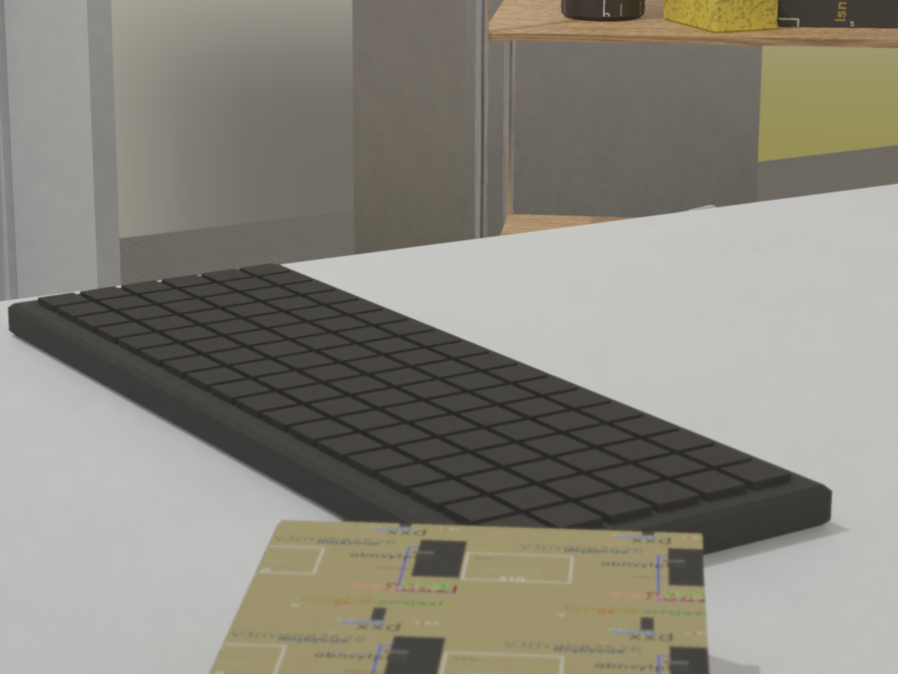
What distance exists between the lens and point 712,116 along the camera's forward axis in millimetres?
3520

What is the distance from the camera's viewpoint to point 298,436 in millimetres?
781

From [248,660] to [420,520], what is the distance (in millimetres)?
159

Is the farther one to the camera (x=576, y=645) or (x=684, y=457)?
(x=684, y=457)

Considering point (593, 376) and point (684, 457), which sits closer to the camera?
point (684, 457)

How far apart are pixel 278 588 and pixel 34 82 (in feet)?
3.237

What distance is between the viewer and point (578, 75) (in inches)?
132.96

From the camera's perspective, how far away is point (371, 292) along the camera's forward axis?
3.383ft

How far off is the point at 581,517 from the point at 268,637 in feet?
0.522

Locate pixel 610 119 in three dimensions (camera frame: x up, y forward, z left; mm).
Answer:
(323, 3424, -240)

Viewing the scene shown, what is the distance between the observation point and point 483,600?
1.937 feet

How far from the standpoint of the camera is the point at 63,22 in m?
1.395

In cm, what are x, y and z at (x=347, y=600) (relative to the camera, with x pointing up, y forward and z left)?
(-6.8, 59.0, 2.6)

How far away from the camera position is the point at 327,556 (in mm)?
621

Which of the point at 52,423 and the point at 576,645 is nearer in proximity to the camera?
the point at 576,645

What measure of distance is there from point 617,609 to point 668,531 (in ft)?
0.398

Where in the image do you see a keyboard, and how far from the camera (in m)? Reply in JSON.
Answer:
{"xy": [405, 413], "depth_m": 0.800}

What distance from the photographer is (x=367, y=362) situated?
86.1 centimetres
